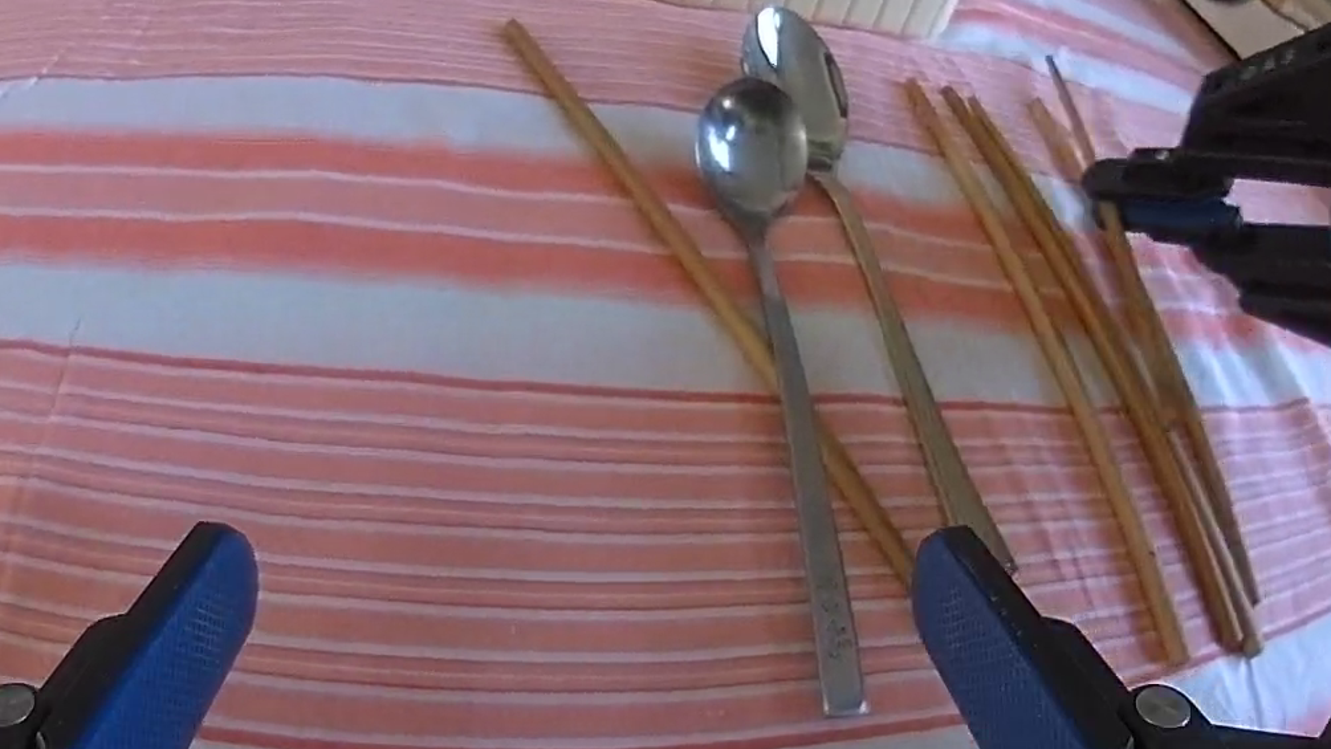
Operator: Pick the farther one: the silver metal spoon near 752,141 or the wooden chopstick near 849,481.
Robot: the silver metal spoon
